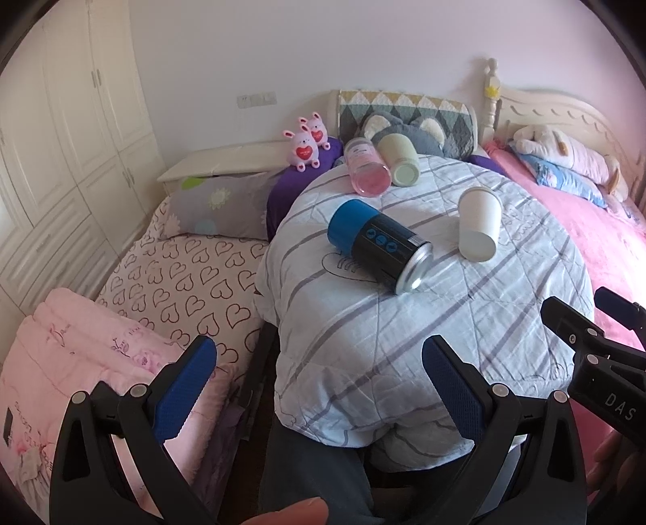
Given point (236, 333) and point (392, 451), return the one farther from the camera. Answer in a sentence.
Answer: Between point (236, 333) and point (392, 451), the greater distance from the camera belongs to point (236, 333).
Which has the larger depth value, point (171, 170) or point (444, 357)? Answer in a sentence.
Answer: Comparing point (171, 170) with point (444, 357), the object at greater depth is point (171, 170).
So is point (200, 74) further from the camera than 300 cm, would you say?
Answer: no
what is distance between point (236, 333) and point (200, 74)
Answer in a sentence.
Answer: The straight-line distance between point (236, 333) and point (200, 74) is 155.8 cm.
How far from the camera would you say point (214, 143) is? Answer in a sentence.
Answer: Point (214, 143) has a depth from the camera of 148.8 cm.
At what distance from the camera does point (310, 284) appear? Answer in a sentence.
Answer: The camera is separated from point (310, 284) by 28.4 cm.
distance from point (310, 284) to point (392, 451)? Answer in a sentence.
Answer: Between point (310, 284) and point (392, 451), the distance is 30.8 cm.
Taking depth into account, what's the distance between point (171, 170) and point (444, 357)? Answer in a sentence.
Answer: The actual distance between point (171, 170) and point (444, 357) is close to 177.7 cm.
